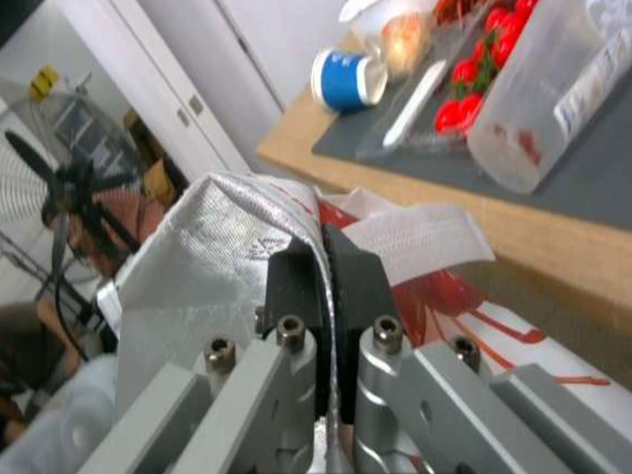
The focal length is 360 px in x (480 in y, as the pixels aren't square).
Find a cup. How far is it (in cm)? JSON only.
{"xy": [349, 82], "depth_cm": 56.0}
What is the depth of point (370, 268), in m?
0.11
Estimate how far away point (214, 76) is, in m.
1.28
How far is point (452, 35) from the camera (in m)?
0.49
